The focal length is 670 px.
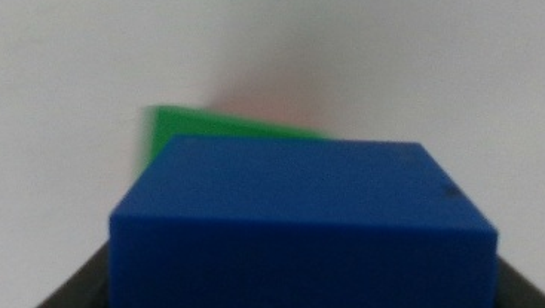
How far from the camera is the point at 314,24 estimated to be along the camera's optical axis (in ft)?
0.907

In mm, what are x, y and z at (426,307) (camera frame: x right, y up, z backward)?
(21, -21, -95)

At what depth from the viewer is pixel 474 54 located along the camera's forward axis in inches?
10.97

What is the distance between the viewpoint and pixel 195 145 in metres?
0.141

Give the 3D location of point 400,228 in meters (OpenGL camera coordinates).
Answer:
(0.018, -0.010, -0.094)

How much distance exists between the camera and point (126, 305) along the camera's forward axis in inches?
3.67

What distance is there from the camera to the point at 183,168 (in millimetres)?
120

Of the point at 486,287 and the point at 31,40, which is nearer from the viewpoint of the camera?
the point at 486,287

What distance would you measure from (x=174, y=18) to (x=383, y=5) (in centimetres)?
8.7

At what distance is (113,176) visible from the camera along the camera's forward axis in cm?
27.5

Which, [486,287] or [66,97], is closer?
[486,287]

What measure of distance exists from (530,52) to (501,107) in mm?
26

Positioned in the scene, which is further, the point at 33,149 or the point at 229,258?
the point at 33,149

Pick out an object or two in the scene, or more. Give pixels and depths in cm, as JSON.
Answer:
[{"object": "blue cube", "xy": [305, 249], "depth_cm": 9.2}]

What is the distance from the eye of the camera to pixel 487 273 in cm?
10.1

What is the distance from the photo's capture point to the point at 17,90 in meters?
0.273

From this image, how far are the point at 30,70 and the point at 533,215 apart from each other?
214 mm

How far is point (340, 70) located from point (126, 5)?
0.093m
